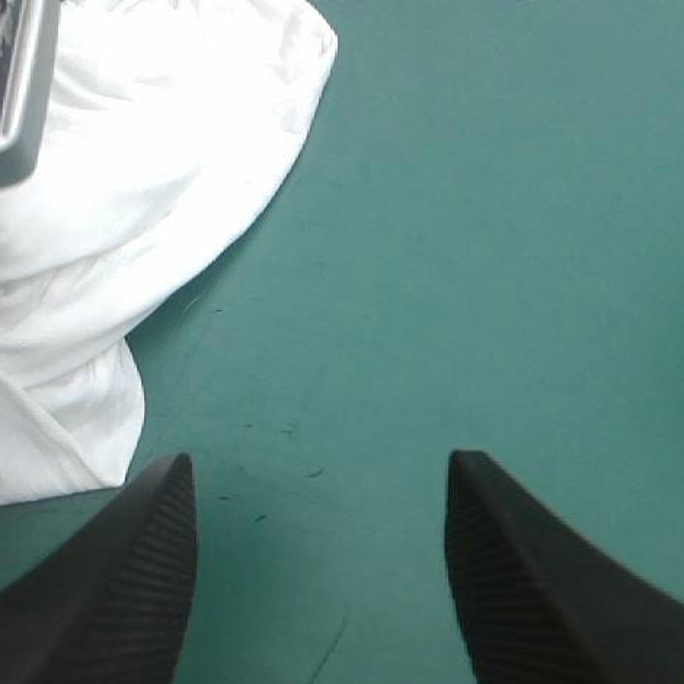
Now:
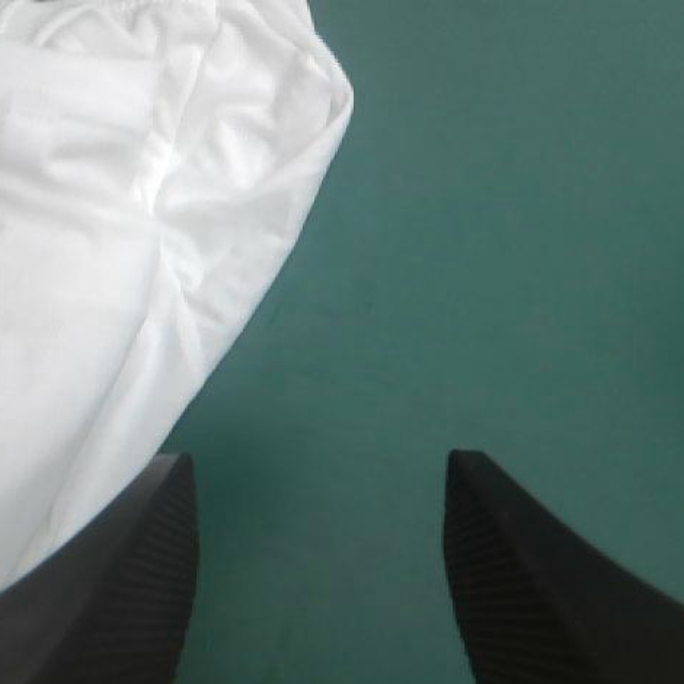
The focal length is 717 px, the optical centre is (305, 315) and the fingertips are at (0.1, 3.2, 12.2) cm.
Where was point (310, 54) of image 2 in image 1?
[304, 12]
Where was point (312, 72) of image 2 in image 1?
[305, 22]
